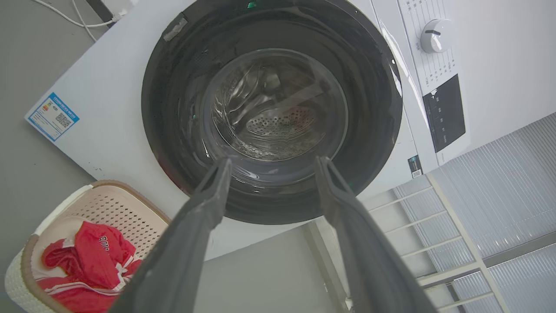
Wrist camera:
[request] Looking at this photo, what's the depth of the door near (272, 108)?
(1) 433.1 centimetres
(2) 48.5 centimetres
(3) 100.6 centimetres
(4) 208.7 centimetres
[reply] 2
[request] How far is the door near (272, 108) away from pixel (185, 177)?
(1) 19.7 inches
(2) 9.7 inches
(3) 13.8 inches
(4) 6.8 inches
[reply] 2
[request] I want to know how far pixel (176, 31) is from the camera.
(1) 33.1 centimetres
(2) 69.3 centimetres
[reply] 1
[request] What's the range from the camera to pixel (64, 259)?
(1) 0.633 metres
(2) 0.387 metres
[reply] 2
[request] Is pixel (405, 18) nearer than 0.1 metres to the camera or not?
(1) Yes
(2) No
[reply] 2
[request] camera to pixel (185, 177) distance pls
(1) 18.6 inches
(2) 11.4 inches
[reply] 1
